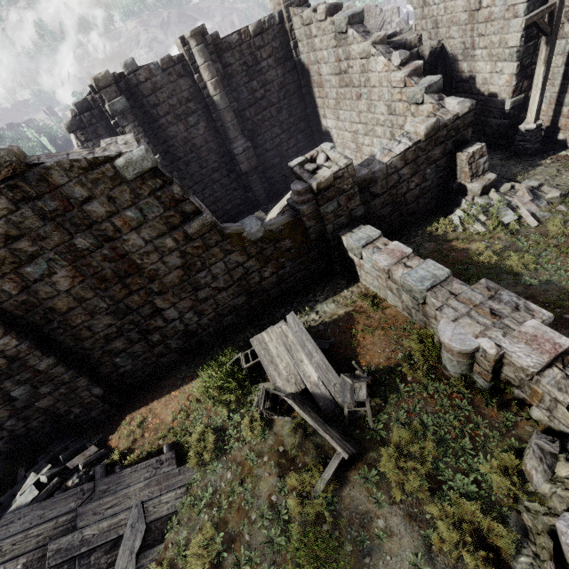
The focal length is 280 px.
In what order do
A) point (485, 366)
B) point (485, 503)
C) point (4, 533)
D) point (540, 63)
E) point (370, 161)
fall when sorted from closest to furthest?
point (485, 503)
point (485, 366)
point (4, 533)
point (370, 161)
point (540, 63)

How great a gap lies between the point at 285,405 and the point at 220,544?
2762 millimetres

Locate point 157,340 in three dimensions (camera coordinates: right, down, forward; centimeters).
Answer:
(-383, 171, 860)

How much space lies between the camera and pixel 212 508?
5836 mm

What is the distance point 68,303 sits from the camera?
699 cm

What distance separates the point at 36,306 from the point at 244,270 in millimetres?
5073

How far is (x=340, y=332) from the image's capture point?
7969 mm

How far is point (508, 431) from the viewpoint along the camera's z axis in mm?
5000

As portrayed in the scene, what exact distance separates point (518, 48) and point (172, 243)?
1374 centimetres

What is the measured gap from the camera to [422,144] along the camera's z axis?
347 inches

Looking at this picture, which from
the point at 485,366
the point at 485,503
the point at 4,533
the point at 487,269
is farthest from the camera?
the point at 487,269

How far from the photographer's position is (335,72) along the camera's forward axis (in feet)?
40.8

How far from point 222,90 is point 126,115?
448 centimetres

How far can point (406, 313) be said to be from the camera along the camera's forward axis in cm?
748

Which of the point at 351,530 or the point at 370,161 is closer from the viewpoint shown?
the point at 351,530

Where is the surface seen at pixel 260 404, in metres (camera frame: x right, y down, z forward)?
(-0.54, 2.79, 6.58)

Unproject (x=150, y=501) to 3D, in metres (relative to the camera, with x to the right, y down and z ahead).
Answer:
(-2.85, 4.63, 6.06)

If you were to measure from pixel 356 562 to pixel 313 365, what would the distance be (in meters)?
3.42

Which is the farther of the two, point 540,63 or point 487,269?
point 540,63

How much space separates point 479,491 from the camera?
14.9ft

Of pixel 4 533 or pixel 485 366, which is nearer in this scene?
pixel 485 366

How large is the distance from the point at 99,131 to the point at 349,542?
54.7 feet

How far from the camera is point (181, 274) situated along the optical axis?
7.82 meters
